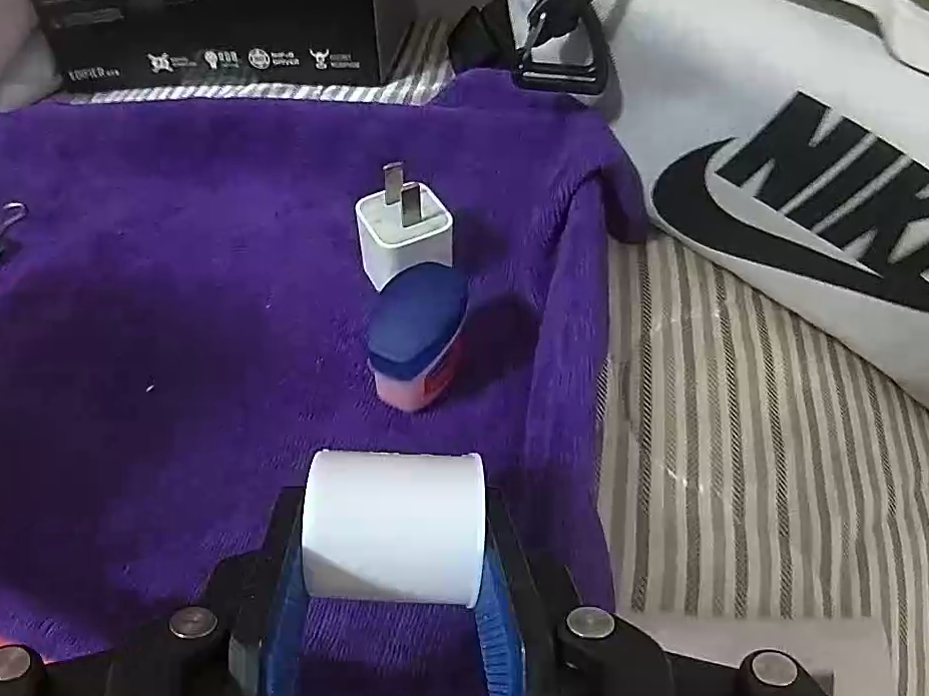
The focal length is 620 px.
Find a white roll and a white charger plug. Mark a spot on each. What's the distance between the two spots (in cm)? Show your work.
White roll: pixel (392, 528), depth ≈ 10.2 cm
White charger plug: pixel (404, 225), depth ≈ 18.9 cm
Gap in the image plane ≈ 6.9 cm
Depth gap = 18.9 − 10.2 = 8.7 cm
Distance = √(gap in the image plane² + depth gap²) = √(6.9² + 8.7²) = 11.1 cm
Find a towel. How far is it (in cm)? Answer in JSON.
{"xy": [97, 425], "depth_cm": 18.6}
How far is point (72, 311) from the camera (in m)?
0.215
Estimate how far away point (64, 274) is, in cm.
22.8
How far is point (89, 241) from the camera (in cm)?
23.9
